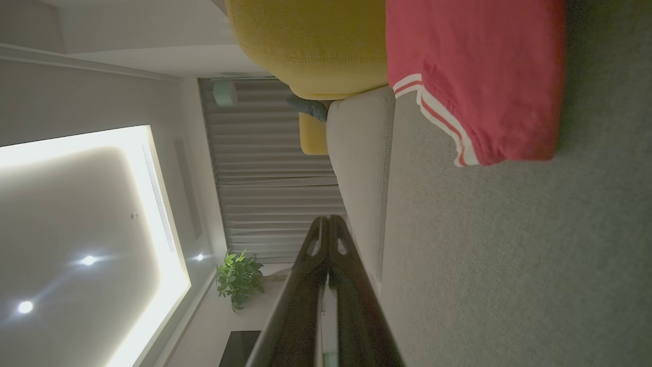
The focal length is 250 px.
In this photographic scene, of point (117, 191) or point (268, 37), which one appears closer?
point (268, 37)

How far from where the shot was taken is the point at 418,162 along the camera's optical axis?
0.893 ft

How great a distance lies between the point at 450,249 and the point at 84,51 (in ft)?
7.987

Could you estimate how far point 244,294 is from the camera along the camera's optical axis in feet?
11.621

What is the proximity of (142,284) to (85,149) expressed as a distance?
159.1cm

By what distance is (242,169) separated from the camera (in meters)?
3.858

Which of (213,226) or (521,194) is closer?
(521,194)

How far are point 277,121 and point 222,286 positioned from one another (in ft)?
8.175

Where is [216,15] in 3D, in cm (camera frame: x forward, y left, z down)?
(152.7, 68.7, -117.4)

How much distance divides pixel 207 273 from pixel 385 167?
4.258 m

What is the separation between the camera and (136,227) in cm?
274.7

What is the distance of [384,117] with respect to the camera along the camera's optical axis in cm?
59.3

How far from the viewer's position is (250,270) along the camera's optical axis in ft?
11.805

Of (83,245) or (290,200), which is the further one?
(290,200)

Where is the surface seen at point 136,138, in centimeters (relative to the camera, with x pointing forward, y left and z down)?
(269.1, 207.1, -71.6)

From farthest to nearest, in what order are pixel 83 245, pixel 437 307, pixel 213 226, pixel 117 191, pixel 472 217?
1. pixel 213 226
2. pixel 117 191
3. pixel 83 245
4. pixel 437 307
5. pixel 472 217

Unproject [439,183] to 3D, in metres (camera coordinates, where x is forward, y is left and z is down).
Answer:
(0.227, -0.103, -0.019)

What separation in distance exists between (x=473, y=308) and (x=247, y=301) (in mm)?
3839

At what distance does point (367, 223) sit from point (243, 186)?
3.537 metres

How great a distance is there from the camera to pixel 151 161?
2.847 metres

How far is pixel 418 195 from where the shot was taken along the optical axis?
0.903ft

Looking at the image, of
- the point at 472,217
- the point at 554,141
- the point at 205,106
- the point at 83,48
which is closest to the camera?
the point at 554,141

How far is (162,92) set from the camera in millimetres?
3010
